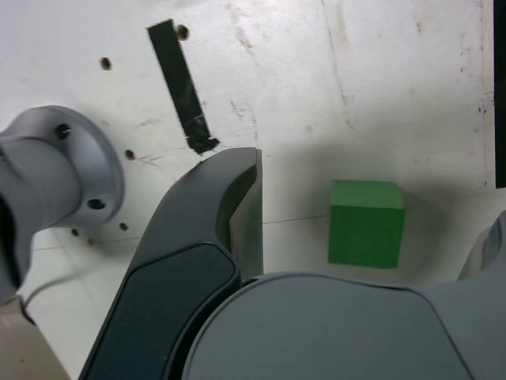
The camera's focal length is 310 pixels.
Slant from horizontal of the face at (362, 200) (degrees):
89
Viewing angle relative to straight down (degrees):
28
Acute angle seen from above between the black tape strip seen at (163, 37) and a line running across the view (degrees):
70
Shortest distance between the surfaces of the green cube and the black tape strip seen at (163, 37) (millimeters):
85
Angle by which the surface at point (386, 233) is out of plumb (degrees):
86
